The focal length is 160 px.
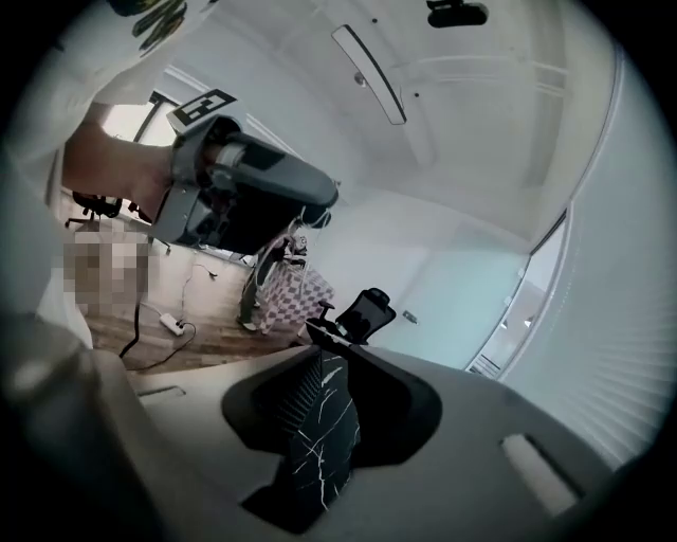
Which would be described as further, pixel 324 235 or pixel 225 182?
pixel 324 235

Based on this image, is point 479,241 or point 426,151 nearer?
point 479,241

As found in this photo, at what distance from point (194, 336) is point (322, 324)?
1.421 m

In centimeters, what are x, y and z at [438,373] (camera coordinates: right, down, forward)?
(4.8, 5.0, 6.1)

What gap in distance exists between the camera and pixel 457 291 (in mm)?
1677

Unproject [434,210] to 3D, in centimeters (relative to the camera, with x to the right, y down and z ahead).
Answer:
(148.6, -91.4, 215.7)

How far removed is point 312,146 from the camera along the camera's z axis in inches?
97.00

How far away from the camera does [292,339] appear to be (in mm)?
2011

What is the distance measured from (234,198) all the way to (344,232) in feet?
10.016

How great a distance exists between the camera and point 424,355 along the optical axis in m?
1.681

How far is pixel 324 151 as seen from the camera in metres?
2.624

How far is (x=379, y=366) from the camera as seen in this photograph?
0.075 meters

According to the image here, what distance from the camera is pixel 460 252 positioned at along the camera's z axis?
1.771m

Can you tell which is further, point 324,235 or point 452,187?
point 324,235

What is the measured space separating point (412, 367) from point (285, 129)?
3243 mm

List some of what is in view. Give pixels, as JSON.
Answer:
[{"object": "marble table", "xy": [316, 446]}]

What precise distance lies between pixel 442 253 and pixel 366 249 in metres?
1.195

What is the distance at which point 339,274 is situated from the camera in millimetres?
2825
